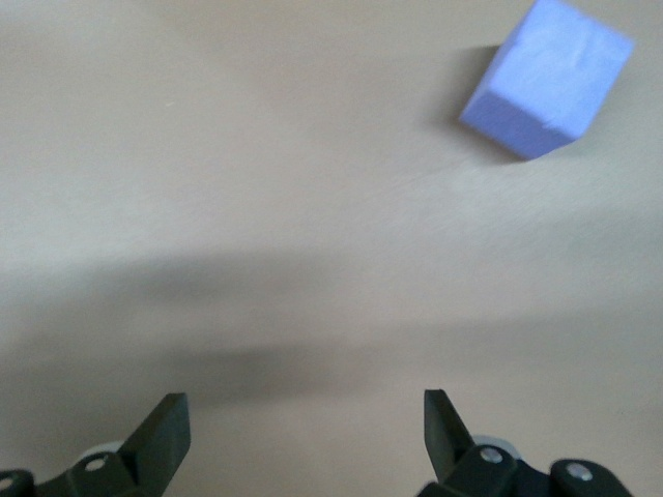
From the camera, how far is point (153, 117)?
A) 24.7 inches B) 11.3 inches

B

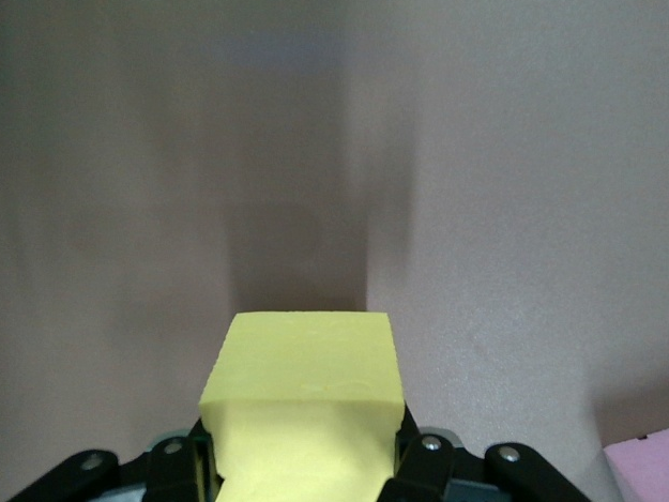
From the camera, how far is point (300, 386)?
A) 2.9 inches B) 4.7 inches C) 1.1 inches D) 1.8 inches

B

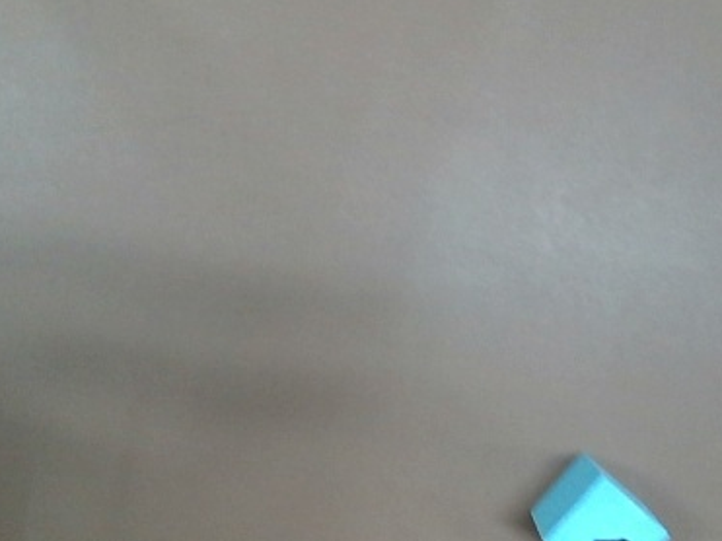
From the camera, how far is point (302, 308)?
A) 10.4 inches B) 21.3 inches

B

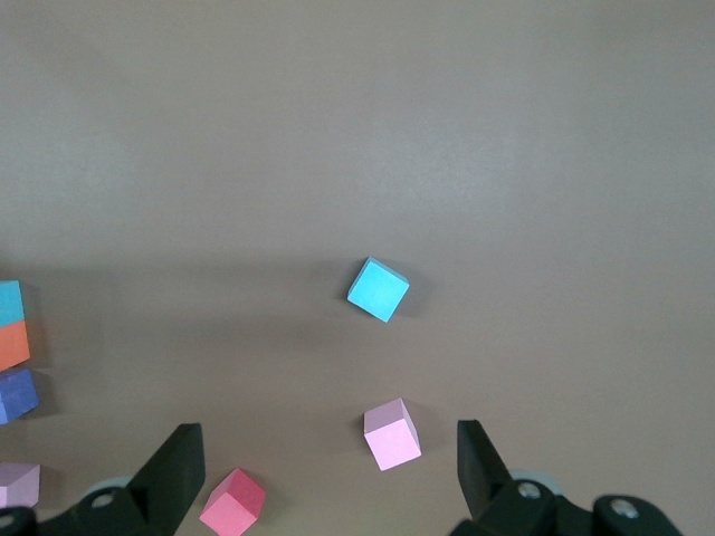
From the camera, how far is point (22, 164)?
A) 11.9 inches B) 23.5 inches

B

